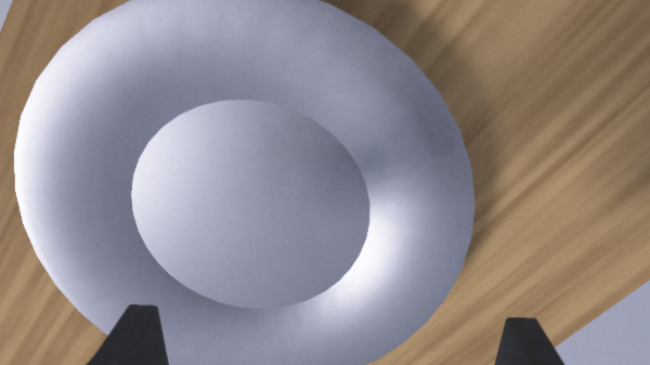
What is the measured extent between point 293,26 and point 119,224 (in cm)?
9.8

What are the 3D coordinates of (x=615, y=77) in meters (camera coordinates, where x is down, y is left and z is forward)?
(-0.034, -0.095, 0.135)

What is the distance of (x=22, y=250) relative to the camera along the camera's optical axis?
0.168 meters

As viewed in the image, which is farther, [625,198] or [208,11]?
[625,198]

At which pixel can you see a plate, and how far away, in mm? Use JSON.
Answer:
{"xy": [246, 181], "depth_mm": 149}

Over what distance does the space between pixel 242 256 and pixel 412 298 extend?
0.069 meters

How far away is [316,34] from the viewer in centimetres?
11.8

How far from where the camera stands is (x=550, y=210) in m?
0.157

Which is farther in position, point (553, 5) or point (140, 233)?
point (140, 233)

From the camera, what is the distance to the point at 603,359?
19.3cm

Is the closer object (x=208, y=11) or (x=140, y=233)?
(x=208, y=11)

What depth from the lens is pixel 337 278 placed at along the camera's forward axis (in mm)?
167

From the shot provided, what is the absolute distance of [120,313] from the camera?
0.543ft

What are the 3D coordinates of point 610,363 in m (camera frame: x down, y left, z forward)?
(0.085, -0.134, 0.194)

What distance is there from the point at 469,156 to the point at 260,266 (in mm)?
91

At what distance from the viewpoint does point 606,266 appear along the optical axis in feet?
0.548

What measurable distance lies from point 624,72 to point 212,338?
0.181 metres

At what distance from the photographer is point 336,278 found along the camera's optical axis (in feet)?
0.547
